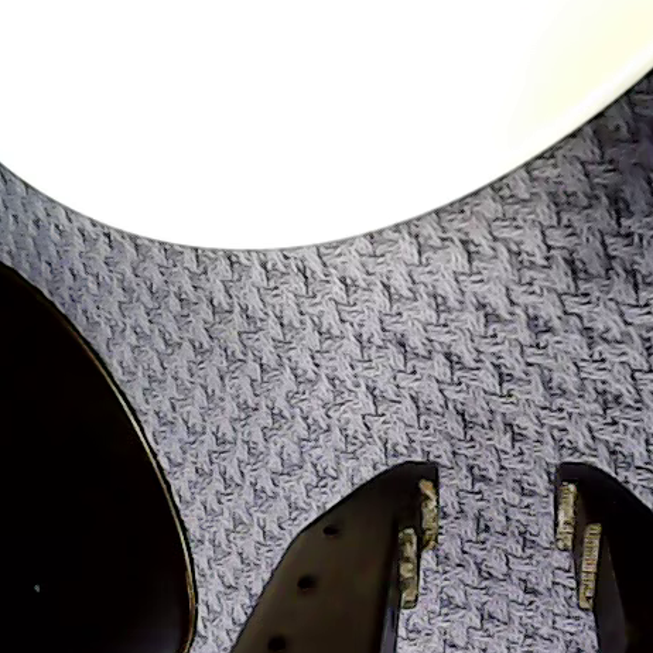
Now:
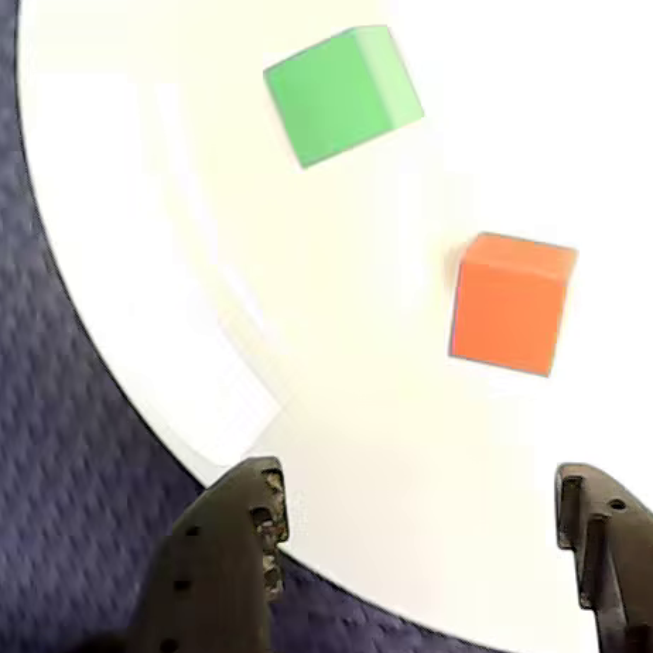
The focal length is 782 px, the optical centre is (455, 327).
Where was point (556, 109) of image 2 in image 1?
out of view
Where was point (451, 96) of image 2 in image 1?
out of view
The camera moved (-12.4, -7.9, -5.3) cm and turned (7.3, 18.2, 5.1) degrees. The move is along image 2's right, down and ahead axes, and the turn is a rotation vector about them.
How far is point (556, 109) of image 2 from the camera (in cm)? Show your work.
Same point in image 1: out of view, so can't triangulate
Depth ≈ 15.8 cm
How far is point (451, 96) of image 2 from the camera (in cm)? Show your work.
Same point in image 1: out of view, so can't triangulate
Depth ≈ 16.3 cm
